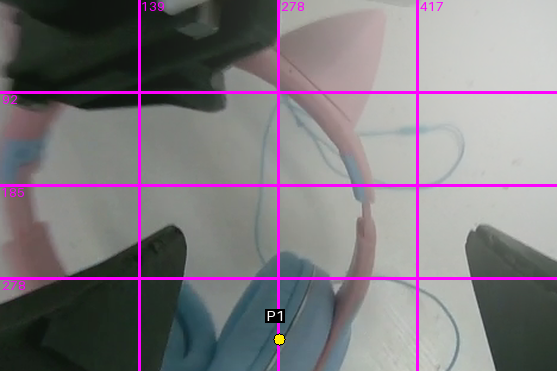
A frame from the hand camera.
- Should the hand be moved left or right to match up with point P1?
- Left!
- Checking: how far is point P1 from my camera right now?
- Close to 21.0 centimeters.
